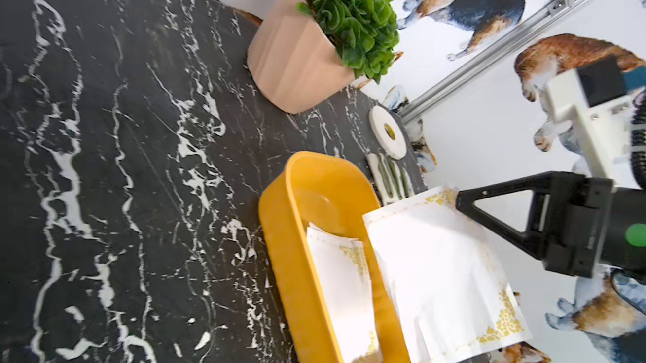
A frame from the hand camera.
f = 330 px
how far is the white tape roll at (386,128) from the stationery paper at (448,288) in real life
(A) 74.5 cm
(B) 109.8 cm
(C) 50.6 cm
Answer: (C)
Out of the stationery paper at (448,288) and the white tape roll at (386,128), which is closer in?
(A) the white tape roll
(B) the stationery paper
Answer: (B)
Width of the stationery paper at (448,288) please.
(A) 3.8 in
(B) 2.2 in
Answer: (A)
